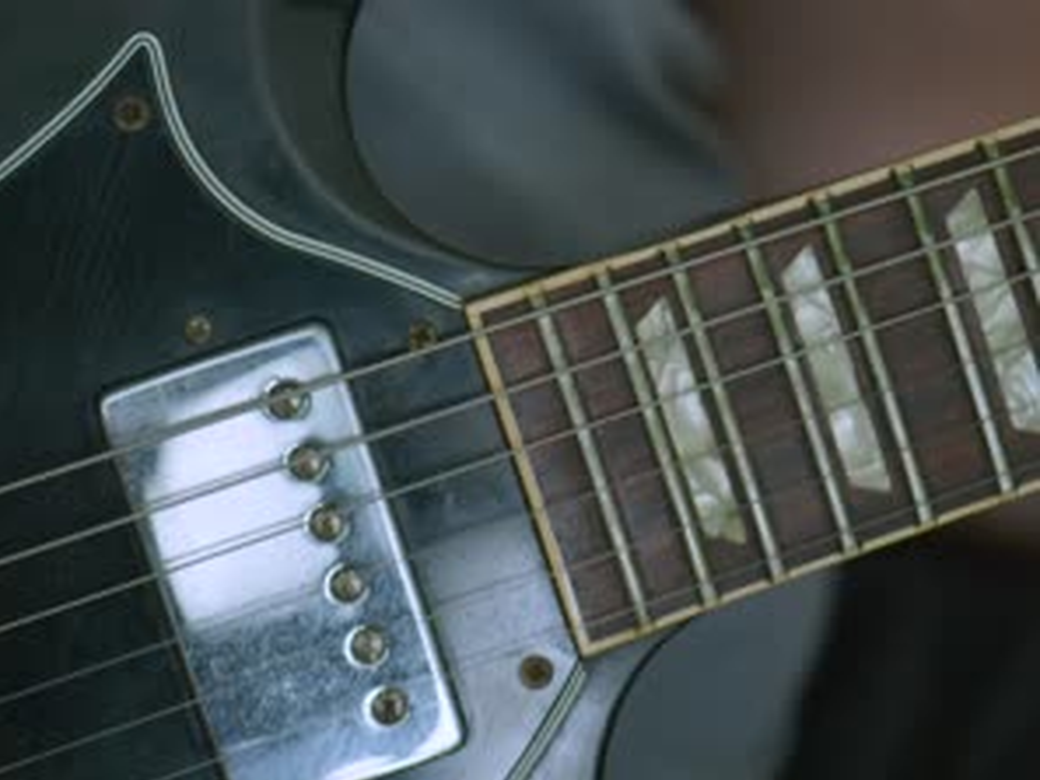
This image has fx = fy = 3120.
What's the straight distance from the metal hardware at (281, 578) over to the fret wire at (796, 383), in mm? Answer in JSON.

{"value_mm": 87}

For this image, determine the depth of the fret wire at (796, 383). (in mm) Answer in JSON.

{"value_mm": 487}

